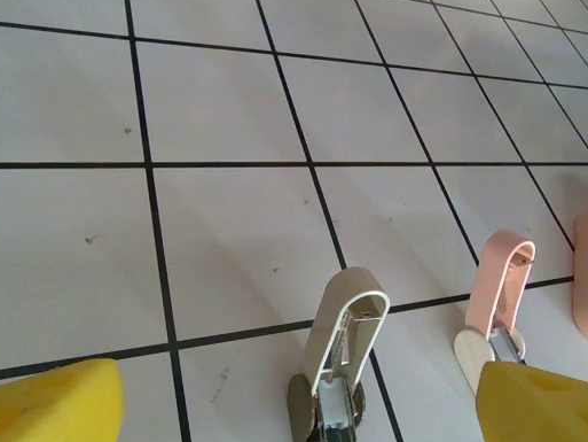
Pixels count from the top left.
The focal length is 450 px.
How far away from the viewer does the pink mini stapler located at (x=500, y=295) sit? Answer in millimeters. 240
From the camera's point of view, is pixel (x=5, y=269) more than 390 mm away? Yes or no? no
How far off is pixel (x=55, y=323) from whoever took this picture? Answer in millimeters. 193
Estimate depth: pixel (x=526, y=289). Answer in millimeters. 302
